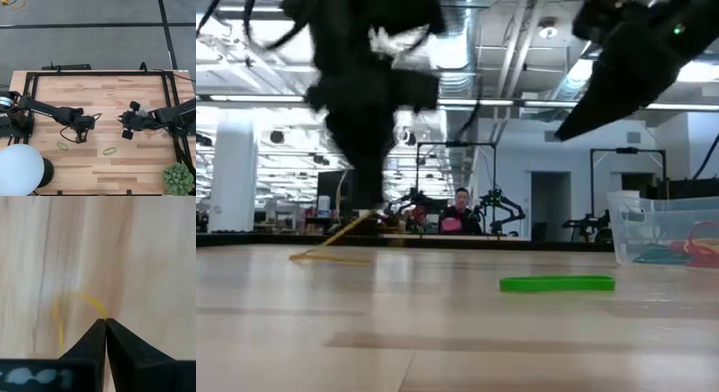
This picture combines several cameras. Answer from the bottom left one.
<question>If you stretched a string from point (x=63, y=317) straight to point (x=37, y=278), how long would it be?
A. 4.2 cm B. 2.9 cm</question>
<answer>A</answer>
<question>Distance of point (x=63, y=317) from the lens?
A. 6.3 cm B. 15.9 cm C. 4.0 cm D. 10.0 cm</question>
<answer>B</answer>
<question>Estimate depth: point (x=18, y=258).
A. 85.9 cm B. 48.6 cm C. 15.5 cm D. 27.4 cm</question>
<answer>C</answer>
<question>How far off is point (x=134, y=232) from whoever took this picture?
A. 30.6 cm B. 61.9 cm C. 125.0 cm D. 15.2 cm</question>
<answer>D</answer>
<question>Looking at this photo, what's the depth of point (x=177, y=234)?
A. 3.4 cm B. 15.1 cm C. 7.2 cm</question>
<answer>B</answer>
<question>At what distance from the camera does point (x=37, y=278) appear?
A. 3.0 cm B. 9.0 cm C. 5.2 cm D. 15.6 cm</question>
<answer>D</answer>
